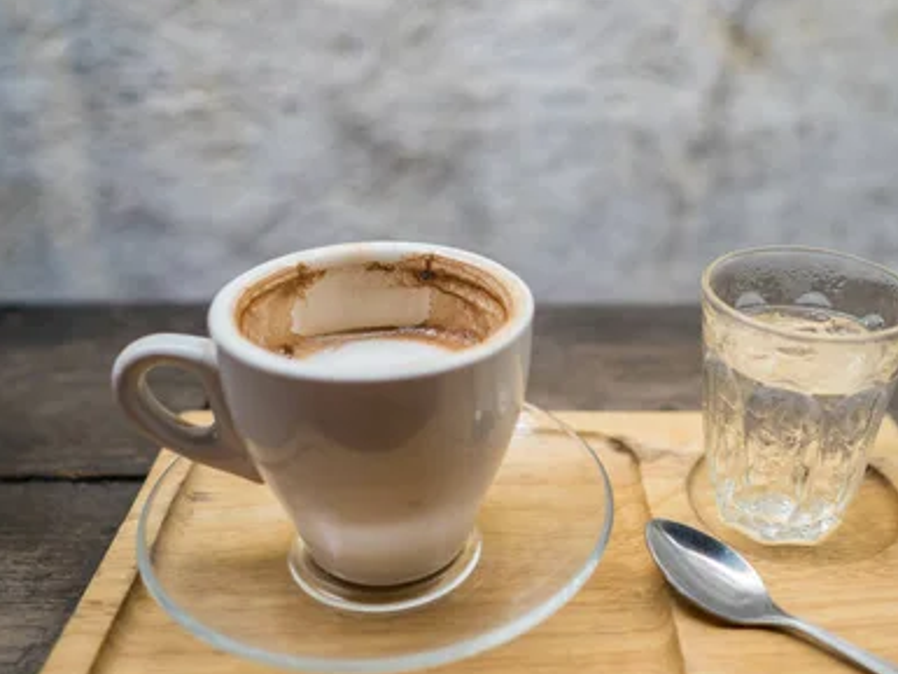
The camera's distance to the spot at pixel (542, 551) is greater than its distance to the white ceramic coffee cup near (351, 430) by 6 centimetres.
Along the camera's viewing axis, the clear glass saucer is 35 centimetres out.
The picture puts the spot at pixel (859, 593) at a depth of 38 centimetres.
